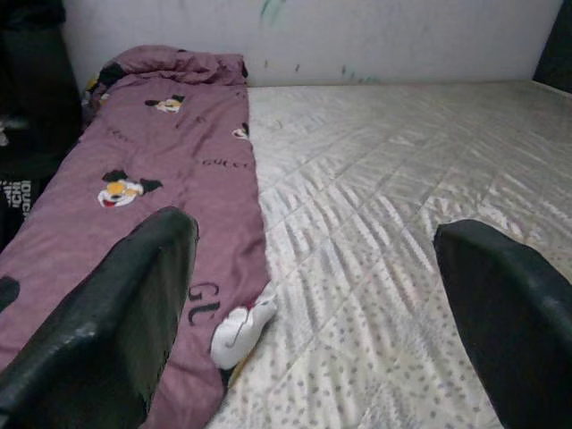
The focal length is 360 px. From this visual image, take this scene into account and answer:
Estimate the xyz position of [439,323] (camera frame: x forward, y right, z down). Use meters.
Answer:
(0.499, 0.212, 0.155)

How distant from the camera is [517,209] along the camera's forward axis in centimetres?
73.3

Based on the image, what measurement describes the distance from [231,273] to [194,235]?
1.457ft

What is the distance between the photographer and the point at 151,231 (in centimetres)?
7.9

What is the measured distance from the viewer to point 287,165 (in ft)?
2.862

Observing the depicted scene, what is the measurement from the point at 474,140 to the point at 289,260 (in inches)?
29.03

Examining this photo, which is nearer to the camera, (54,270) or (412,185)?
(54,270)

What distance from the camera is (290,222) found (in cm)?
68.6

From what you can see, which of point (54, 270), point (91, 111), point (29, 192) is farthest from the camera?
point (91, 111)

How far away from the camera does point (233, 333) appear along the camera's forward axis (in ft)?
1.359

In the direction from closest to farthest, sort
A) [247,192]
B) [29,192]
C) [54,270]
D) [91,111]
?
[54,270] → [247,192] → [29,192] → [91,111]

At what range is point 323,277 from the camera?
568 mm

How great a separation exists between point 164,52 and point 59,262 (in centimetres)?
94.1

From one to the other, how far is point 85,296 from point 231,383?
15.99 inches

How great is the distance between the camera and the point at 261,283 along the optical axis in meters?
0.503

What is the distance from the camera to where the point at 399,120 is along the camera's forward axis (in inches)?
45.00

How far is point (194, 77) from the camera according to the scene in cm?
126.2

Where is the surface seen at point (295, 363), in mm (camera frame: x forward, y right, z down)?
(446, 13, 187)

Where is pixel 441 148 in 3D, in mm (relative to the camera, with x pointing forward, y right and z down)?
(974, 421, -166)

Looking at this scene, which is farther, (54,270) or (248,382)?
(54,270)

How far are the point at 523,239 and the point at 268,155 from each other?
573mm

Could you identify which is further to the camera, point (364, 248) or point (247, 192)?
point (247, 192)

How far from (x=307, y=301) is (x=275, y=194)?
0.966ft
